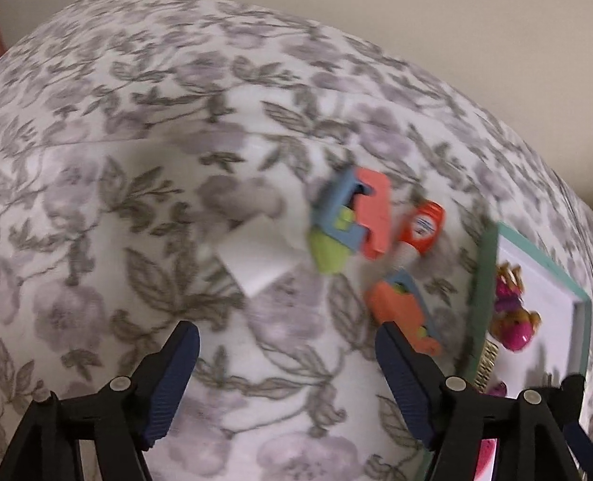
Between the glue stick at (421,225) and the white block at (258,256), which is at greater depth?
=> the glue stick
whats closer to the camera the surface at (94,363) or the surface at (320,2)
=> the surface at (94,363)
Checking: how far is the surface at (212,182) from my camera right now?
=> around 22.4 cm
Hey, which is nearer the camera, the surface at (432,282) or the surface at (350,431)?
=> the surface at (350,431)
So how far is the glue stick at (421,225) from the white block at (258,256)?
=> around 13.5 cm
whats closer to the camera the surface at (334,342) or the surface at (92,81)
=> the surface at (334,342)
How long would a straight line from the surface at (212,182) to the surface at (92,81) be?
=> around 22.9 cm
